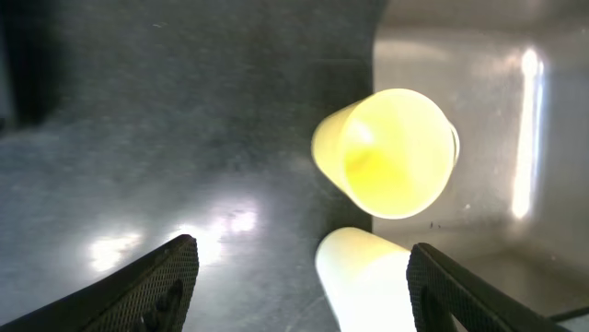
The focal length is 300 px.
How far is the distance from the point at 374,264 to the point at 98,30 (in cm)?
24.5

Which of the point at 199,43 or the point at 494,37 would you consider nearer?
the point at 199,43

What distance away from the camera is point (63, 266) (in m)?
0.213

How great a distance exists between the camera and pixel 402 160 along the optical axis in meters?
0.214

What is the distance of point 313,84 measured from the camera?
0.823 ft

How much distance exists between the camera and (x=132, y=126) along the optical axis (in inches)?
8.53

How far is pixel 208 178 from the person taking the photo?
23.5cm

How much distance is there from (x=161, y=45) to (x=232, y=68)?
53mm

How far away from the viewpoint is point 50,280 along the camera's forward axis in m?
0.212

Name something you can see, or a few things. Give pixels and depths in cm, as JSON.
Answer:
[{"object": "cream cup", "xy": [368, 278], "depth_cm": 19.0}, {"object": "yellow cup", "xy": [396, 152], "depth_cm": 22.0}]

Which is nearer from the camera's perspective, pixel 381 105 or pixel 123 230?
pixel 381 105

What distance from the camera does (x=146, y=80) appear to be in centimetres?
21.6

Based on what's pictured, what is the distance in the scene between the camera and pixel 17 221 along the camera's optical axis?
0.666 ft

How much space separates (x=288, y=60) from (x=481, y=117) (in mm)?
221

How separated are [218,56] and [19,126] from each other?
0.466ft

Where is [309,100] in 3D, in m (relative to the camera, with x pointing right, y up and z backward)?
(0.018, 0.056, -0.251)

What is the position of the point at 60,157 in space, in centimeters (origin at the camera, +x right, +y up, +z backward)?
(-15.9, 0.7, -20.6)

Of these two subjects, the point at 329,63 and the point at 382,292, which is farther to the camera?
the point at 329,63
